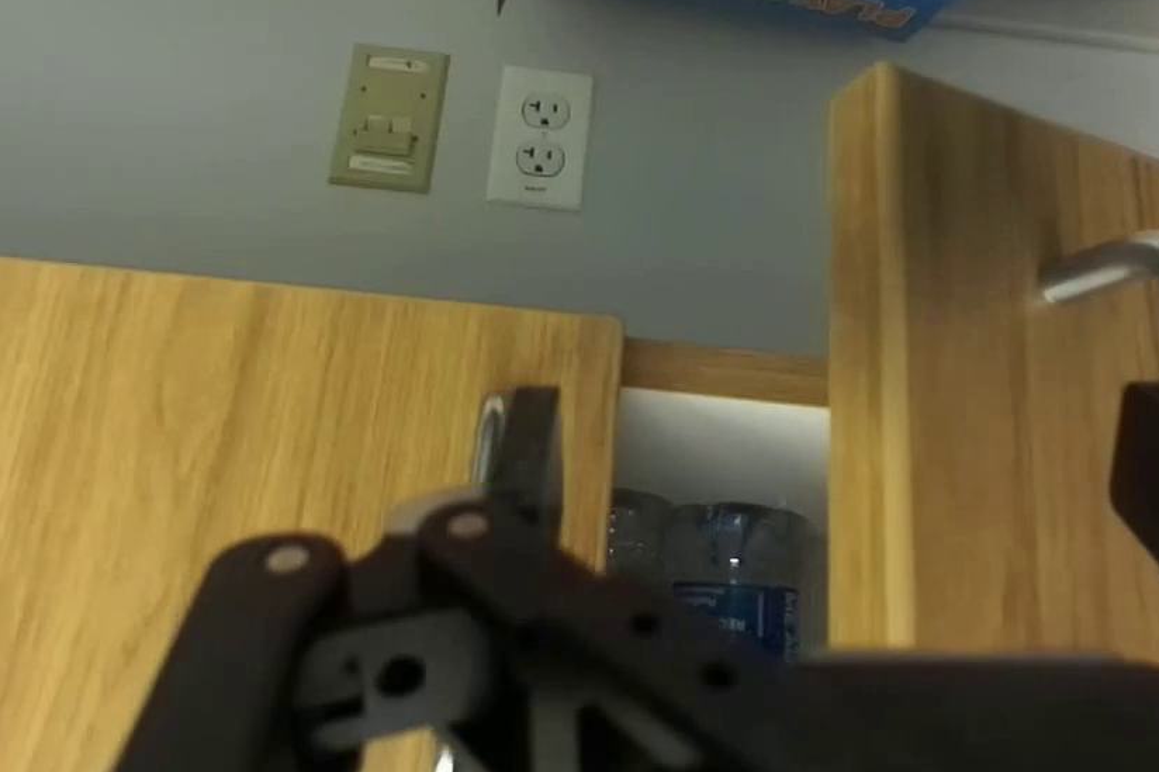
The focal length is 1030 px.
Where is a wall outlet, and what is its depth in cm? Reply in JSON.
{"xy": [538, 141], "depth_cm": 75.2}
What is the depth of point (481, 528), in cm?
11.4
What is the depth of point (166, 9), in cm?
76.2
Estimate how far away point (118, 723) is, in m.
0.275
